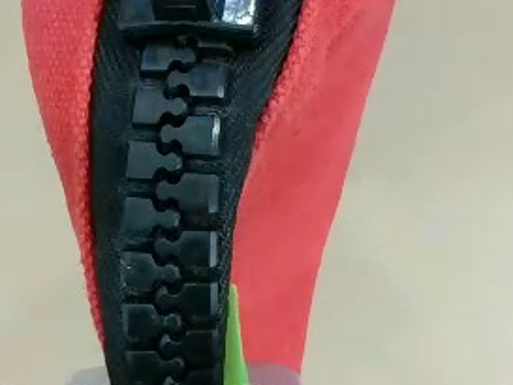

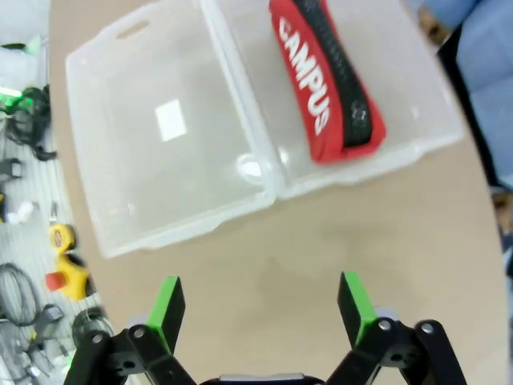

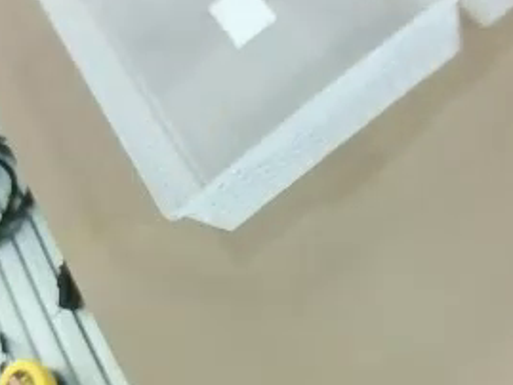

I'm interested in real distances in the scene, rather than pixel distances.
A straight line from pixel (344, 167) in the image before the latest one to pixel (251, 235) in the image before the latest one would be 14 centimeters long.
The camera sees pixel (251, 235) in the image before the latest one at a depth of 36 centimeters.
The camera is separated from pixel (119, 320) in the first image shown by 9 centimeters.
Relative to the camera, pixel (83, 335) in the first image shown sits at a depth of 46 centimeters.
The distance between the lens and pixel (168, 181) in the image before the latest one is 37 centimeters.
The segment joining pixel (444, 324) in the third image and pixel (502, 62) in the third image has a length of 17 centimeters.
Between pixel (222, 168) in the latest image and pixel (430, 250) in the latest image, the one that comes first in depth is pixel (430, 250) in the latest image.
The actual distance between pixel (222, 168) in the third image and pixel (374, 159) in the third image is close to 11 centimeters.
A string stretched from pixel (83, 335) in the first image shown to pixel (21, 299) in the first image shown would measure 5 centimeters.
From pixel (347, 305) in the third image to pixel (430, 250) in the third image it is 6 centimeters.
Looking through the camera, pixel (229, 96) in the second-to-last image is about 36 centimeters away.
